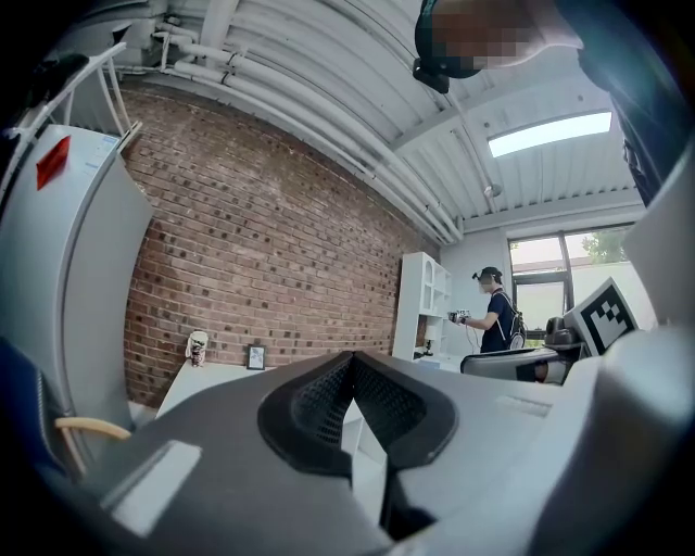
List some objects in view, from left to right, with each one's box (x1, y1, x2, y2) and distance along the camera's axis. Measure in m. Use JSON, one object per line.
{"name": "small picture frame", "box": [247, 344, 266, 370], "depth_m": 0.847}
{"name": "white shelf cabinet", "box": [393, 252, 452, 361], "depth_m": 1.603}

